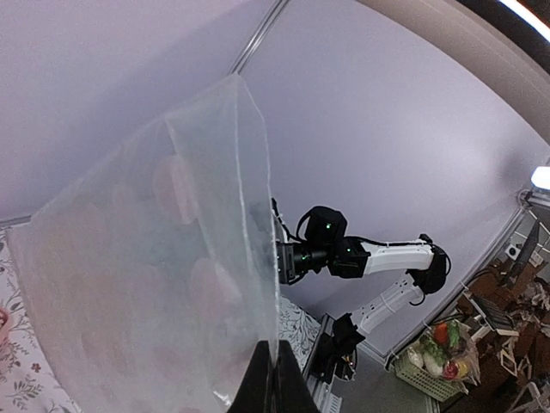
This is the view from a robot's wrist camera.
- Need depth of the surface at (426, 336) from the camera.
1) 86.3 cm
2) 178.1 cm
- 1
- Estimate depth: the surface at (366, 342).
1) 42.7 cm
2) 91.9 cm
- 2
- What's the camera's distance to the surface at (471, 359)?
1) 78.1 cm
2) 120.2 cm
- 1
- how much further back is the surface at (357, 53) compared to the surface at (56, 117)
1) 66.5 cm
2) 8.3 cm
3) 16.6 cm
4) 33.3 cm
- 4
